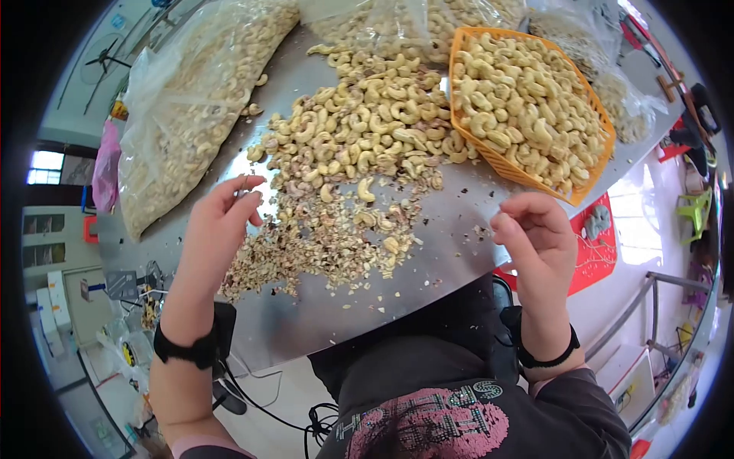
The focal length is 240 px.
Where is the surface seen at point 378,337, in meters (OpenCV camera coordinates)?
(-0.005, 0.158, 0.374)

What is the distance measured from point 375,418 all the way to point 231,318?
7.96 inches

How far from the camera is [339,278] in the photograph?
0.271 metres

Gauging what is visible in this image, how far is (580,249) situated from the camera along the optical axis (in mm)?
429

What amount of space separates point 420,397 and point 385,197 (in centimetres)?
24.0

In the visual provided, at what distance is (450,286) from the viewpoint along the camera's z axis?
0.261m

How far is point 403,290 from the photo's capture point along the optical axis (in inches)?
10.48

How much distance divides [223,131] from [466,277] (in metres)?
0.389

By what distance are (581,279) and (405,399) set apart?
52.2cm

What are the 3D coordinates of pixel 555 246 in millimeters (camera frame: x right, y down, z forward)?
(133, 2, 143)

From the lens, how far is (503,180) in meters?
0.250

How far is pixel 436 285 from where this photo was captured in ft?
0.859

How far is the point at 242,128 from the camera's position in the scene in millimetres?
287

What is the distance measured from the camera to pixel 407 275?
26.6 cm

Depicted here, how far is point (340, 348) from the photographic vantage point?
1.251 feet

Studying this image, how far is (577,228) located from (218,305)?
2.336 feet

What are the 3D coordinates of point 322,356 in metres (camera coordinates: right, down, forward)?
(-0.110, 0.215, 0.399)

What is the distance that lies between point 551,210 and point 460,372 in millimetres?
269
